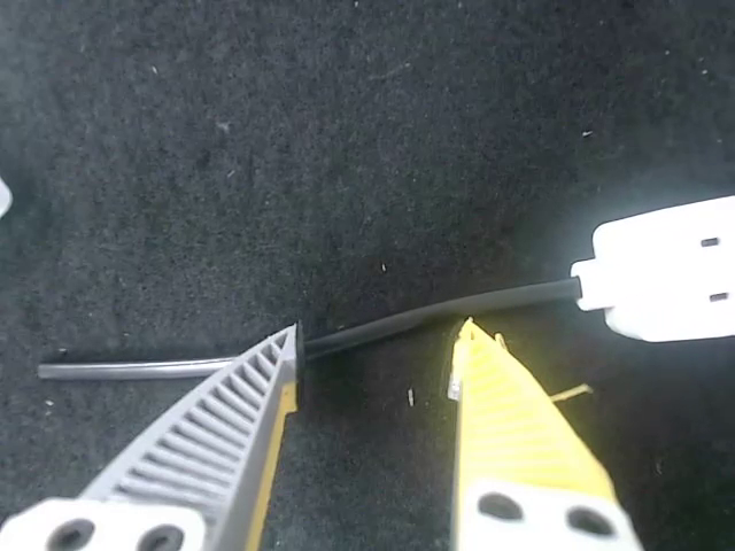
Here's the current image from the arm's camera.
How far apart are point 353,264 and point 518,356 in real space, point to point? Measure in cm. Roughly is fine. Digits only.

5

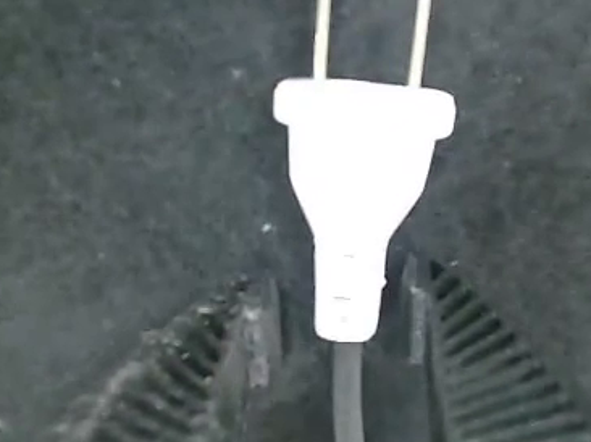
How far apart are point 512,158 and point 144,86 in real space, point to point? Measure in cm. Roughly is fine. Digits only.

6

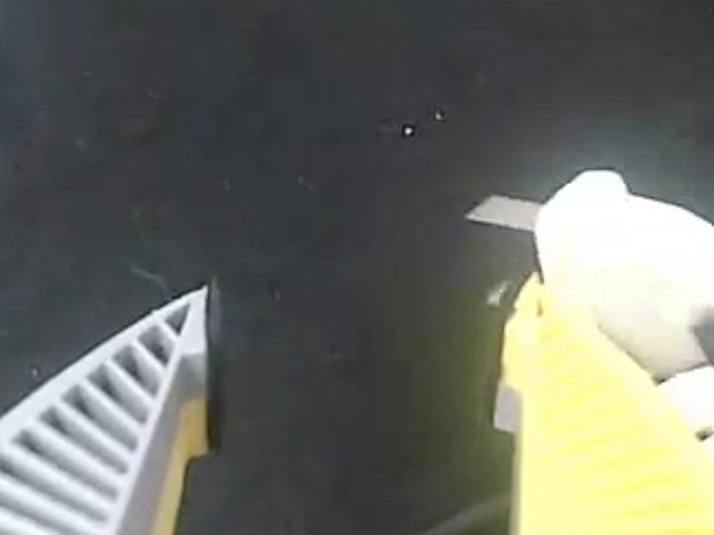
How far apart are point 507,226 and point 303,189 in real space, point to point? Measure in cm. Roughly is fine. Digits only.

5

